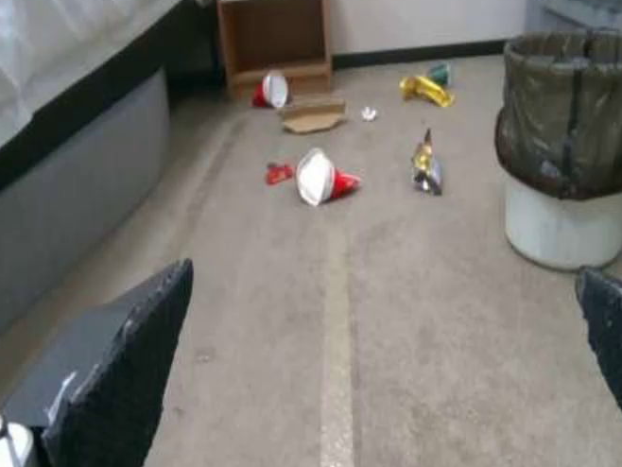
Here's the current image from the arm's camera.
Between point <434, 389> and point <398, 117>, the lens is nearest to point <434, 389>.
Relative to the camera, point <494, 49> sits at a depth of 1.98 meters.
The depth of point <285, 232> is 0.98 meters.
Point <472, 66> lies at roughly 1.88 meters from the camera.
